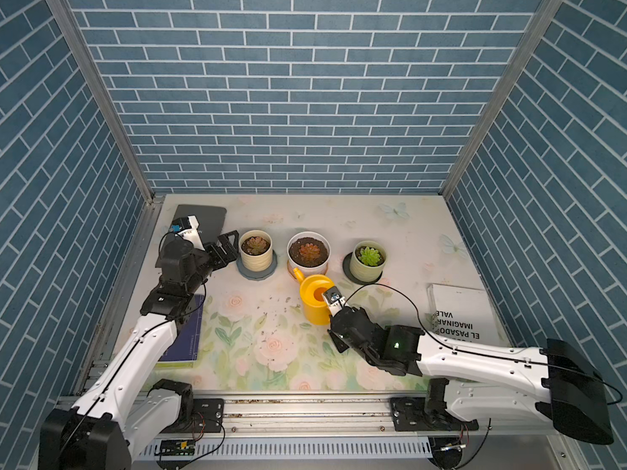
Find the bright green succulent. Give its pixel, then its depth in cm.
(370, 256), 94.7 cm
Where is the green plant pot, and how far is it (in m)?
(368, 259), 0.940 m
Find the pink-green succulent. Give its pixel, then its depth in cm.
(253, 245), 97.1 cm
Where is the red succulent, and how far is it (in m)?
(310, 251), 0.935 m
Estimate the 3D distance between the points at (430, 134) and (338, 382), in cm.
84.1
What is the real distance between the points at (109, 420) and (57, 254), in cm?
52.3
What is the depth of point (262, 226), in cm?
113.3
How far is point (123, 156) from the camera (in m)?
1.089
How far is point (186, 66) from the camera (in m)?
0.893
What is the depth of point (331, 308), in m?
0.719
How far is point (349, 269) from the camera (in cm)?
100.6
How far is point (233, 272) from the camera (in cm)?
100.9
